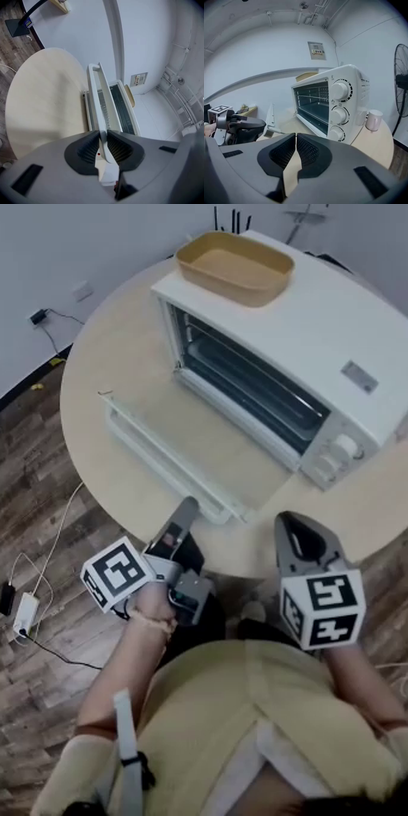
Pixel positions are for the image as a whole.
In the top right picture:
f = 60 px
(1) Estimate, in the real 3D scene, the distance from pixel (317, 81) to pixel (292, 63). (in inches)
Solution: roughly 51.1 in
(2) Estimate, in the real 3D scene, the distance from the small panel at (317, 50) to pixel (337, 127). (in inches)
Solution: roughly 72.0 in
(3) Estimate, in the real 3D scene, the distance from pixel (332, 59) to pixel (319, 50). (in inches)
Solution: roughly 17.2 in
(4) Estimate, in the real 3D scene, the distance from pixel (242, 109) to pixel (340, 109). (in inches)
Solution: roughly 61.9 in
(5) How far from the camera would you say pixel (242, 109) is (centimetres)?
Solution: roughly 85.4 cm
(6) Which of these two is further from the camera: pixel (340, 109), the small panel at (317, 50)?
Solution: the small panel at (317, 50)
